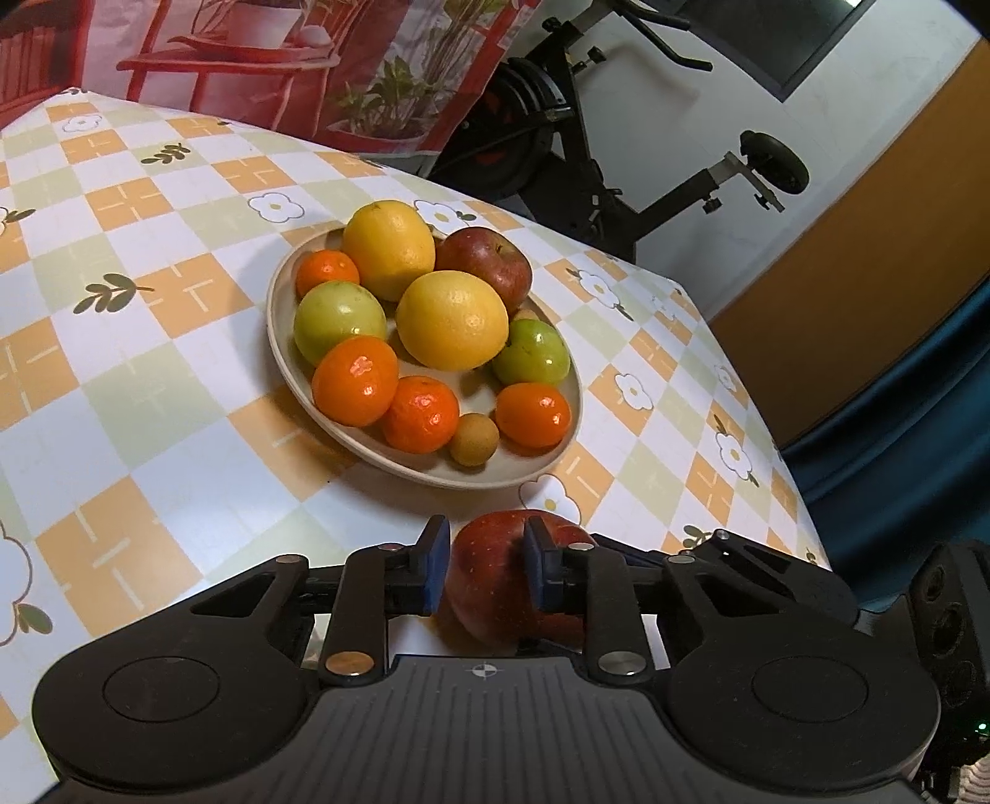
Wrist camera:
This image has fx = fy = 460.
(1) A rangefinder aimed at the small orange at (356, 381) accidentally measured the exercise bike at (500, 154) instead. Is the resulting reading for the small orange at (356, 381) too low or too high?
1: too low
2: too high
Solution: 2
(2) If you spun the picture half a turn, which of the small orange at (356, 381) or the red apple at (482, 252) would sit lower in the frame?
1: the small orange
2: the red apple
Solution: 2
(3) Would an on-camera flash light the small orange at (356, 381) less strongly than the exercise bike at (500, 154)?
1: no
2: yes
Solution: 1
